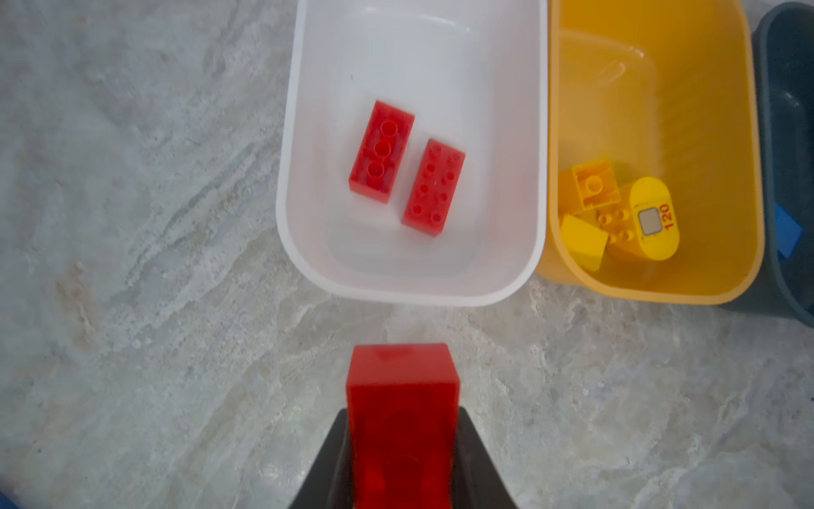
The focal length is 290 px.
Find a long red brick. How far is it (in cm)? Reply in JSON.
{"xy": [401, 378], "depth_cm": 8.0}
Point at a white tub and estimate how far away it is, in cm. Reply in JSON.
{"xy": [303, 238], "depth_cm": 17.8}
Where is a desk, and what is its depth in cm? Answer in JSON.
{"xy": [154, 309], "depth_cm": 20.7}
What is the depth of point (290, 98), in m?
0.166
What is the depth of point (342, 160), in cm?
23.2
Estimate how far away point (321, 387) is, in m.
0.216
